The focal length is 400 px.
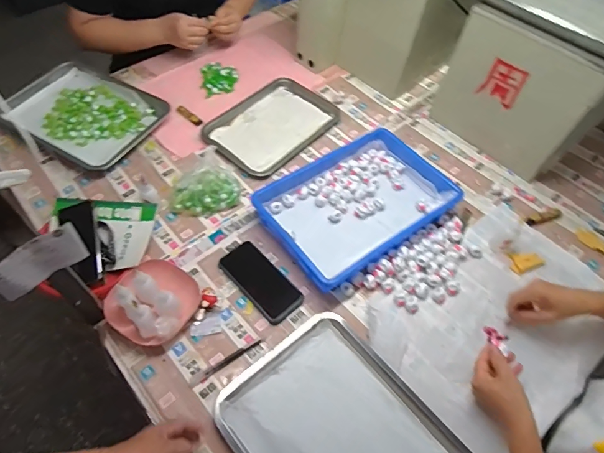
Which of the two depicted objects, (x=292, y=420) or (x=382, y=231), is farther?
(x=382, y=231)

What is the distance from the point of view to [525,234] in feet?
2.651

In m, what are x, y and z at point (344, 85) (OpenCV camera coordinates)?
(0.108, -0.365, 1.052)

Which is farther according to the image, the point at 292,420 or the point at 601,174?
the point at 601,174

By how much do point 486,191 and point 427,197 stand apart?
0.471ft

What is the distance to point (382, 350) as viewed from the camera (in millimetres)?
668

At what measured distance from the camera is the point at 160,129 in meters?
0.897

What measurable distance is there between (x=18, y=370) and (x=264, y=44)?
48.99 inches

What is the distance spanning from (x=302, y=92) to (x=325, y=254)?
0.462 m

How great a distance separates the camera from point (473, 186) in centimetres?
90.1

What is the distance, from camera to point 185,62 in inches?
41.19

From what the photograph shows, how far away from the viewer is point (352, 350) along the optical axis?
2.213ft

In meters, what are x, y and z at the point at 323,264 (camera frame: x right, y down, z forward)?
(0.039, 0.071, 0.750)

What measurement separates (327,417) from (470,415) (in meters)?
0.215

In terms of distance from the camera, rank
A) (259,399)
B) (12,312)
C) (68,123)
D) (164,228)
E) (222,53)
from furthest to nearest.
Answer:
(12,312) → (222,53) → (68,123) → (164,228) → (259,399)

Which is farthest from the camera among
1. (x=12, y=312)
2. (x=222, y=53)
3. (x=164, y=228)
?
(x=12, y=312)

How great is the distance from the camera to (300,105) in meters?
0.993

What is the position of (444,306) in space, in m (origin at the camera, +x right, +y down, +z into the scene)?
(0.252, 0.142, 0.731)

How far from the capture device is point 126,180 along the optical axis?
826 millimetres

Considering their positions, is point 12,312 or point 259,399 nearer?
point 259,399

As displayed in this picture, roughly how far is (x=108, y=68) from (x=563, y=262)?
1.200 metres

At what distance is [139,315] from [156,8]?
1.030 metres

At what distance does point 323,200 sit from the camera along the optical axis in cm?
83.0
